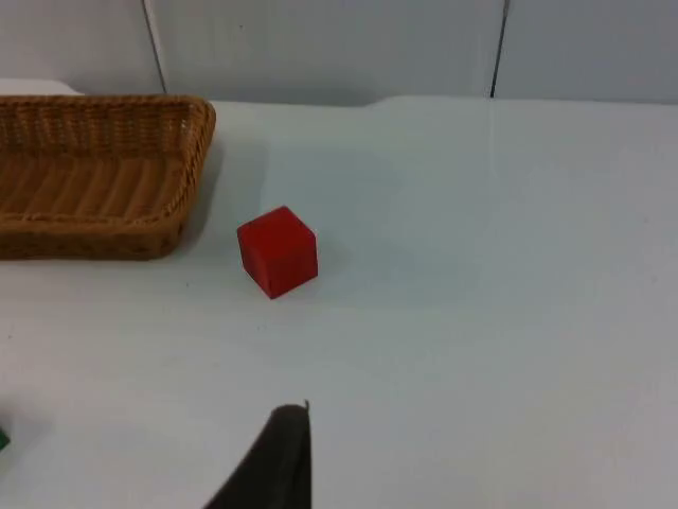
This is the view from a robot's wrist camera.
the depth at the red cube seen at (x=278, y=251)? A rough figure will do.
52 cm, roughly.
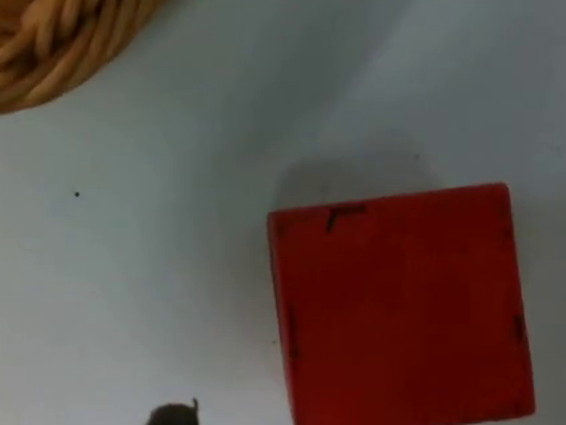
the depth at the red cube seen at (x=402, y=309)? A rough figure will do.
17 cm, roughly.
